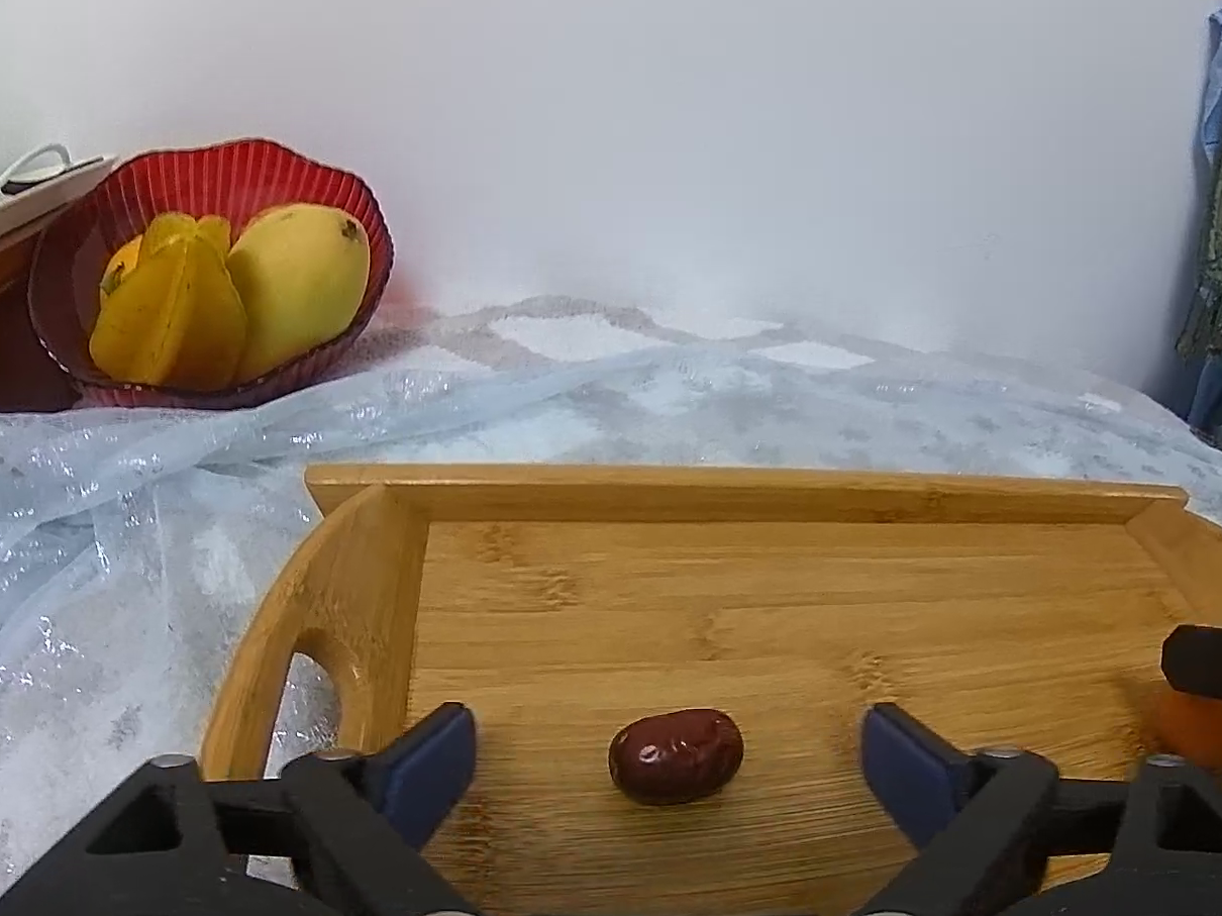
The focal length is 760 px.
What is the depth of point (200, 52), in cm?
37.6
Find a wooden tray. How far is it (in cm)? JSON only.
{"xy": [568, 602], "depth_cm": 22.5}
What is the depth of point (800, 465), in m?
0.337
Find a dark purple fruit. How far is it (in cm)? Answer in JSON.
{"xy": [675, 757], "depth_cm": 16.6}
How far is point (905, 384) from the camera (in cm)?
45.1
